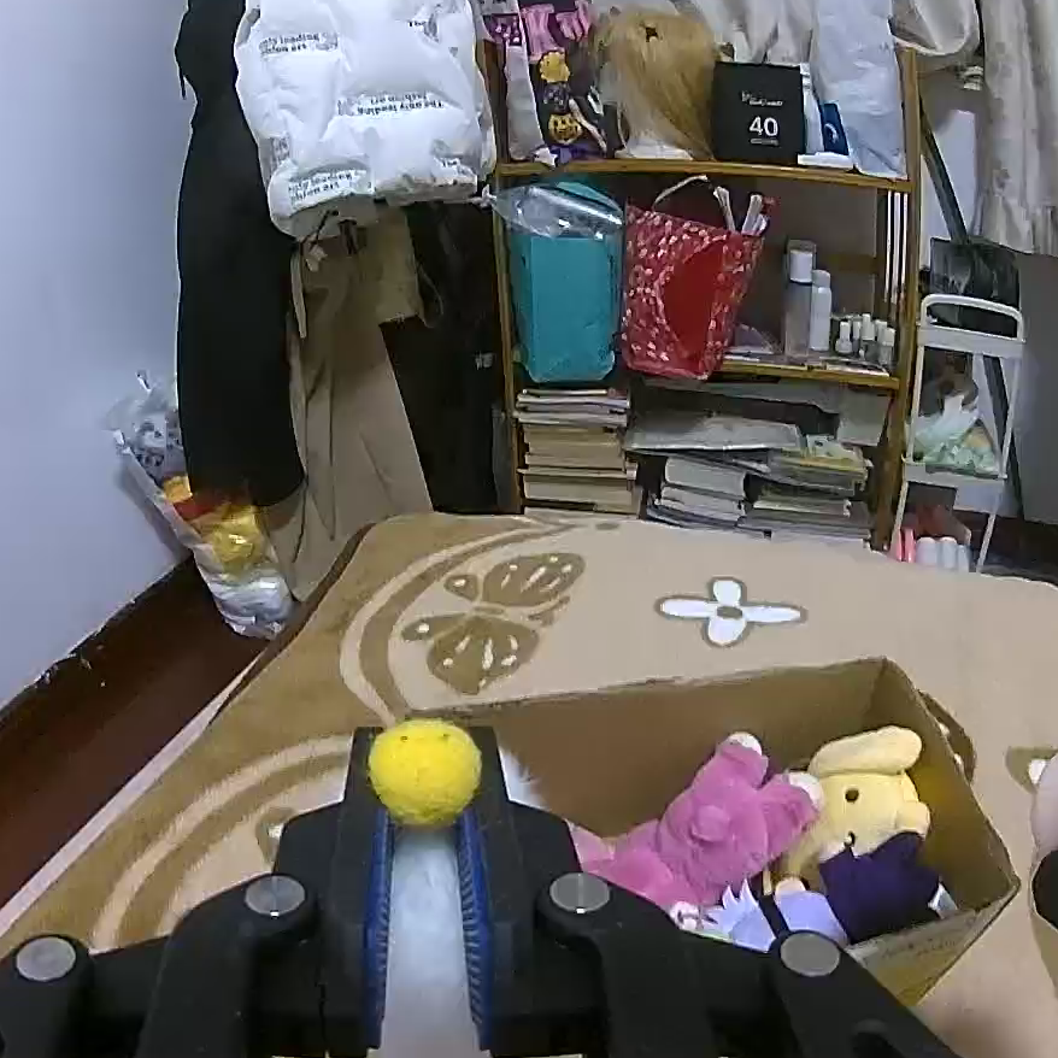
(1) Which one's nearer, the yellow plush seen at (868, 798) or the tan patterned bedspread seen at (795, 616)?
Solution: the yellow plush
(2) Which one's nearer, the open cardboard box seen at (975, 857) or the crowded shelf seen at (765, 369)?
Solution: the open cardboard box
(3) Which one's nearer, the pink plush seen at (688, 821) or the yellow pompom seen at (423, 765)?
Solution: the yellow pompom
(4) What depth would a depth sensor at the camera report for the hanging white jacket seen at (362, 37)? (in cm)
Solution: around 78 cm
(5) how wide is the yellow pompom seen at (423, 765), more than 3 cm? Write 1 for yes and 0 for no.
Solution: 0
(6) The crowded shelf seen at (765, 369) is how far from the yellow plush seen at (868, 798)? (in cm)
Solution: around 100 cm
